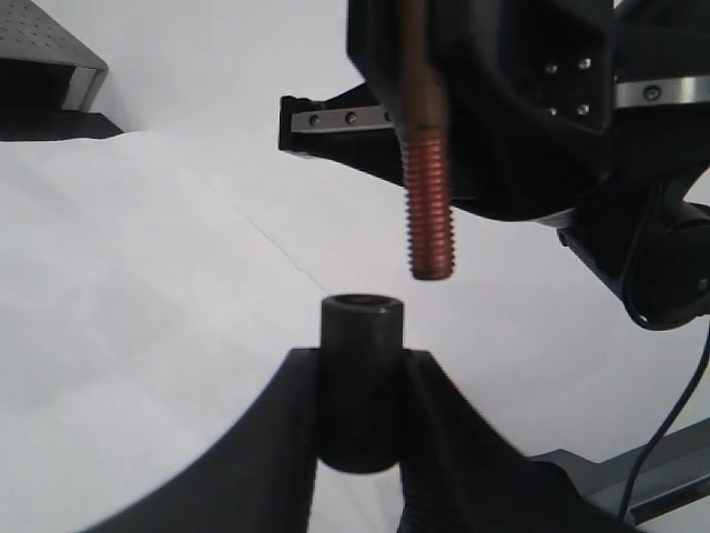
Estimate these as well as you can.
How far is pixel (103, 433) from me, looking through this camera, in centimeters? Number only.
41.5
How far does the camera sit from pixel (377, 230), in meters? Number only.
0.739
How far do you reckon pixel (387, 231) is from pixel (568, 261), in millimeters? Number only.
230
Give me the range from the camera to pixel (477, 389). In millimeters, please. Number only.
756
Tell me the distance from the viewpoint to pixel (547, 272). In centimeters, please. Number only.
68.9
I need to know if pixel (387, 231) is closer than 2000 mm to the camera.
yes
